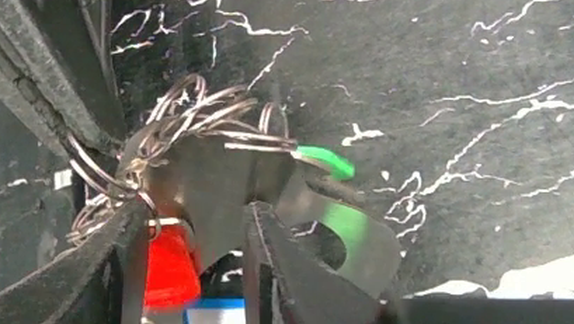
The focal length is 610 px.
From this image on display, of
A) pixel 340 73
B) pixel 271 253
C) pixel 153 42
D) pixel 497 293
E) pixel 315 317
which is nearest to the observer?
pixel 315 317

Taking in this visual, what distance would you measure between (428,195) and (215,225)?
10.5cm

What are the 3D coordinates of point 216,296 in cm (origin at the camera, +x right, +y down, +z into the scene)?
(-2.8, 5.3, 24.1)

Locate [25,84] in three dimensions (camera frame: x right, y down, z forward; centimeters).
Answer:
(-5.8, -1.7, 12.9)

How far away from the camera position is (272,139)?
0.494 ft

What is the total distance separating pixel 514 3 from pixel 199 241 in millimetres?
165

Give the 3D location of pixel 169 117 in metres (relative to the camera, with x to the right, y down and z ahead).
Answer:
(-0.028, -0.011, 0.144)

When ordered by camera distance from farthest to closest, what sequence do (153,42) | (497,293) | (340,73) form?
(153,42) > (340,73) > (497,293)

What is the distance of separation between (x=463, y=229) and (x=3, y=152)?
0.229 m

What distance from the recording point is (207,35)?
0.288 meters

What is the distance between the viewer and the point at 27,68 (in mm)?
126

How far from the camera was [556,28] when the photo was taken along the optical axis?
240 millimetres

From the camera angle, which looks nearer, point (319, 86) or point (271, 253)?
point (271, 253)

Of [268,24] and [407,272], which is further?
[268,24]

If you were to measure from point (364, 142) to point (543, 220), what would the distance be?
7.0 centimetres

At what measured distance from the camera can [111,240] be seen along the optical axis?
0.114m

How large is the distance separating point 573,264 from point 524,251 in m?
0.015

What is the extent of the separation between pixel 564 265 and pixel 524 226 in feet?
0.058

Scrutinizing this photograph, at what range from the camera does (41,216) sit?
0.289 m

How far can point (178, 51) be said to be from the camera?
0.290m

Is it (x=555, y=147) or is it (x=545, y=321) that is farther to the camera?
(x=555, y=147)

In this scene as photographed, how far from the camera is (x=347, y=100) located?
0.257 m

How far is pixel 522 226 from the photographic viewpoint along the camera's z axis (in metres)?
0.224
